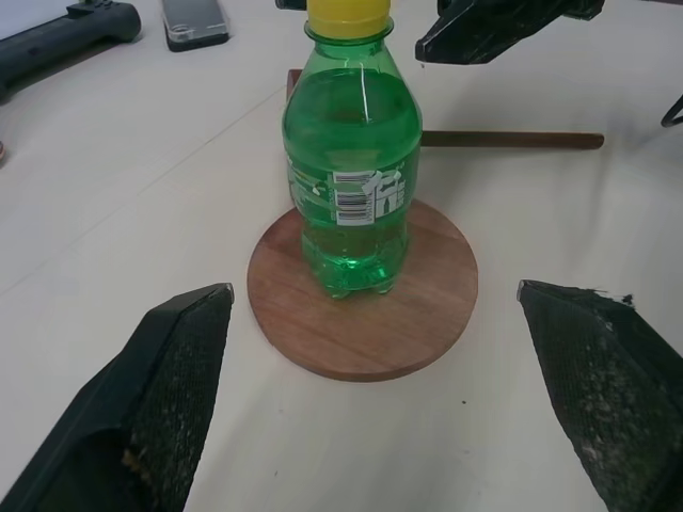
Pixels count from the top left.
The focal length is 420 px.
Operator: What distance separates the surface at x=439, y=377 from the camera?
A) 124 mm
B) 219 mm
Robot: B)
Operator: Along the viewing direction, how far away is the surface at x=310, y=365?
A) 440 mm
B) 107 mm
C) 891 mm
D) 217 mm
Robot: D)
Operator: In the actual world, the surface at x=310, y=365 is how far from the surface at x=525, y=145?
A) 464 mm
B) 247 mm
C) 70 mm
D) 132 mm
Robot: B)
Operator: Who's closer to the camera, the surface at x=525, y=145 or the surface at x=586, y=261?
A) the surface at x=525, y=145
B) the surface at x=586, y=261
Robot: B)
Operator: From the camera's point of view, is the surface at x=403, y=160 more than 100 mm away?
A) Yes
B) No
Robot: A)
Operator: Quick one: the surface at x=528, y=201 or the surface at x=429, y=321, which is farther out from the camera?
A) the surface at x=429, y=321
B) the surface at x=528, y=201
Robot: B)
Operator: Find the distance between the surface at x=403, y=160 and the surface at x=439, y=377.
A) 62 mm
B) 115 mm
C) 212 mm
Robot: B)
